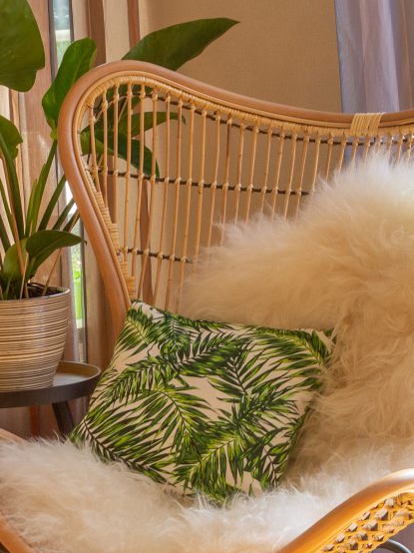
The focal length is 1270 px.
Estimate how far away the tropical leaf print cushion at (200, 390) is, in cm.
186.3
